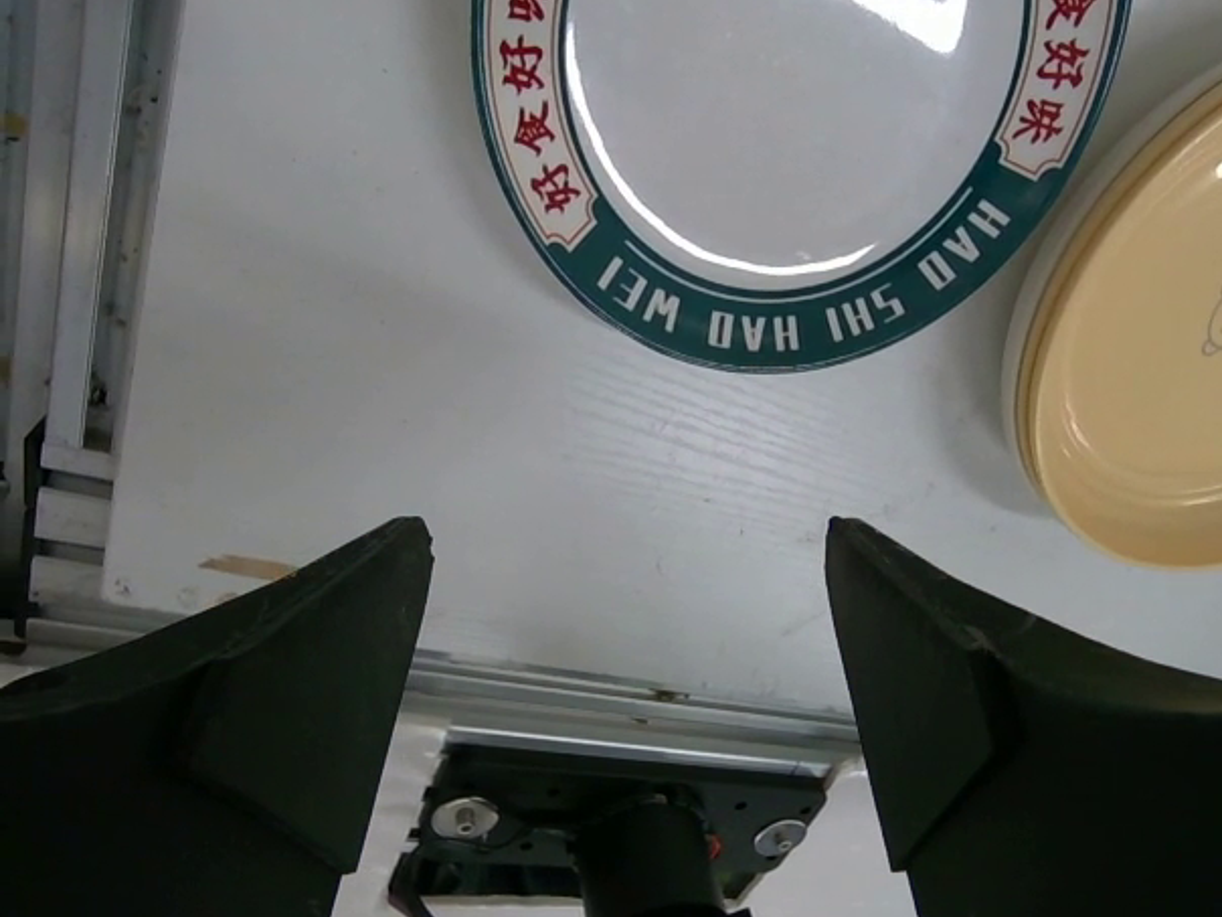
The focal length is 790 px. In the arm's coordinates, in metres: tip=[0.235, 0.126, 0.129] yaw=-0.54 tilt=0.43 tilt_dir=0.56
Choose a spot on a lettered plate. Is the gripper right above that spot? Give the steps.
Lettered plate: at (810, 92)
Going straight down, the gripper lands at: (557, 320)
Error right in the image ≈ 0.075 m
Error up in the image ≈ 0.066 m
Image right, in the arm's axes = (cos(yaw), sin(yaw)) = (cos(-0.54), sin(-0.54)) = (0.858, -0.514)
Image up, in the arm's axes = (-sin(yaw), cos(yaw)) = (0.514, 0.858)
Move = error right × image right + error up × image up = 0.075 × (0.858, -0.514) + 0.066 × (0.514, 0.858) = (0.098, 0.018) m
Goal = tip + move = (0.235, 0.126) + (0.098, 0.018) = (0.333, 0.144) m
Distance to move = √(0.098² + 0.018²) = 0.100 m
Lined up (within 0.02 m)? 0.100 ≥ 0.02, so no
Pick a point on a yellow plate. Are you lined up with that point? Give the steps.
Yellow plate: at (1184, 359)
Going straight down, the gripper lands at: (557, 320)
Error right in the image ≈ 0.233 m
Error up in the image ≈ -0.028 m
Image right, in the arm's axes = (cos(yaw), sin(yaw)) = (cos(-0.54), sin(-0.54)) = (0.858, -0.514)
Image up, in the arm's axes = (-sin(yaw), cos(yaw)) = (0.514, 0.858)
Move = error right × image right + error up × image up = 0.233 × (0.858, -0.514) + (-0.028) × (0.514, 0.858) = (0.186, -0.144) m
Goal = tip + move = (0.235, 0.126) + (0.186, -0.144) = (0.421, -0.018) m
Distance to move = √(0.186² + (-0.144)²) = 0.235 m
Lined up (within 0.02 m)? 0.235 ≥ 0.02, so no
